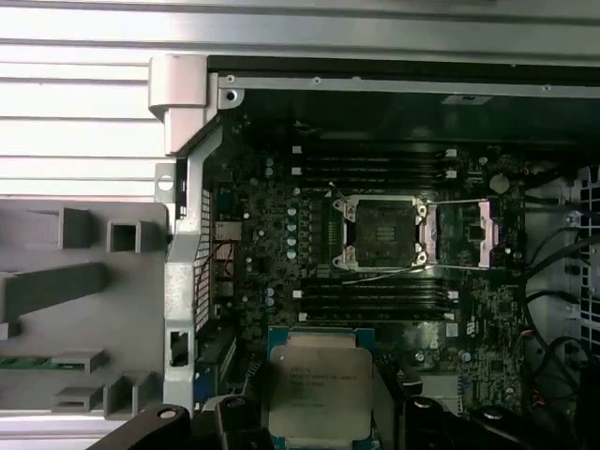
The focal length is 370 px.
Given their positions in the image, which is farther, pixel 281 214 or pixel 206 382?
pixel 281 214

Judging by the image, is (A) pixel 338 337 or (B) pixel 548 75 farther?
(B) pixel 548 75

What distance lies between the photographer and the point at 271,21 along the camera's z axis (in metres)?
0.382

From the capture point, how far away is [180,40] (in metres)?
0.379

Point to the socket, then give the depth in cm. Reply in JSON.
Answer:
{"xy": [386, 230], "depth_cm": 36.4}

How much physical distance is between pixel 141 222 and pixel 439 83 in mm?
266

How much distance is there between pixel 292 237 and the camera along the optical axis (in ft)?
1.173

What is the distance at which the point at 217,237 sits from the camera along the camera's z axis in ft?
1.087

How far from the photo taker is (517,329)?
369mm

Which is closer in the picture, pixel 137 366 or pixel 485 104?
pixel 485 104

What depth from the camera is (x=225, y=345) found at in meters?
0.296

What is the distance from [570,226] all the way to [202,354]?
385 mm

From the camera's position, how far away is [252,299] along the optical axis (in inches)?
14.20

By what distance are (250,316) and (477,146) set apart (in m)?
0.282

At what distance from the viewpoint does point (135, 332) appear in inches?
14.53

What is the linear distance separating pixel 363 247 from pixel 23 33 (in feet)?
1.329

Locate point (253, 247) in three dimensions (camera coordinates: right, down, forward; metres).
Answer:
(-0.044, 0.017, 0.361)

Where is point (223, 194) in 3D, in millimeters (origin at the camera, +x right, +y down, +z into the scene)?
(-71, -34, 353)
